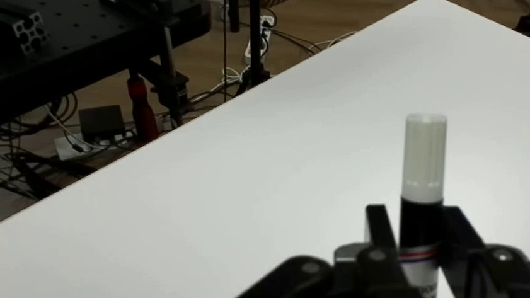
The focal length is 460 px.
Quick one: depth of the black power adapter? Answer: About 137.1 centimetres.
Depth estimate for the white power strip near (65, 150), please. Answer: About 133.7 centimetres.
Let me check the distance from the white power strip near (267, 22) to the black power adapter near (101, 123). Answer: About 89.7 centimetres.
